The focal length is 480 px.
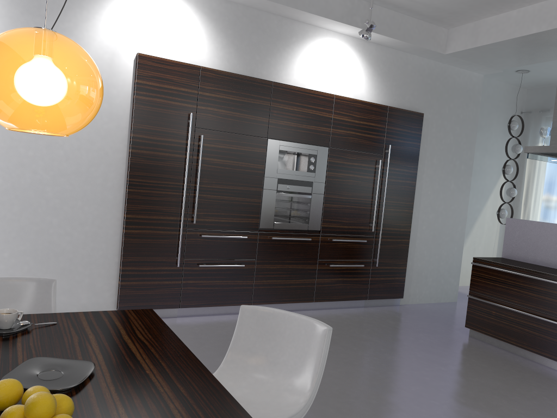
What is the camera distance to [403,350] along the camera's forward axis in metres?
4.51

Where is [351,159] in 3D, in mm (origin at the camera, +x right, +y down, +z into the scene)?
(860, -585, 5671)

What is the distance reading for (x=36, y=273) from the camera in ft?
13.8

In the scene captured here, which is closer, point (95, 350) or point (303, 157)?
point (95, 350)

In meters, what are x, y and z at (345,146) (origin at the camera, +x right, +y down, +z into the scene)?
(0.78, -0.72, 5.61)

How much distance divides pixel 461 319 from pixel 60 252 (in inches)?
180

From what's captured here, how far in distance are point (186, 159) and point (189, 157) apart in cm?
4

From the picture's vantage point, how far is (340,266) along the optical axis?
18.6 feet

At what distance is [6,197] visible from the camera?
4054 millimetres

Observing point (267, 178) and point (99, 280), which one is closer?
point (99, 280)

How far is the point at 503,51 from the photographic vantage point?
557 cm

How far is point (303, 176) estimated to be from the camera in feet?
17.6

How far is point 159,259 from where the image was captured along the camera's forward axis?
15.3ft

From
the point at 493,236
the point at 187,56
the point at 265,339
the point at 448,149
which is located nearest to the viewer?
the point at 265,339

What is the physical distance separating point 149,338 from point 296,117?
3.73 meters

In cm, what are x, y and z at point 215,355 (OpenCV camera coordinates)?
(-52, 119, 393)

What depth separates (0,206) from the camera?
13.3ft

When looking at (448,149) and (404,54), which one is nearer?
(404,54)

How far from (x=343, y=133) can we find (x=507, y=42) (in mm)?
2009

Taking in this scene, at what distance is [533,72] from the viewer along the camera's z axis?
7.42 m

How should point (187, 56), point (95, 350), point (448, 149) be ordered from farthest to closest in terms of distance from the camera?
point (448, 149) → point (187, 56) → point (95, 350)

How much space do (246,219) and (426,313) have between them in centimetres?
265

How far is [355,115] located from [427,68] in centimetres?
135
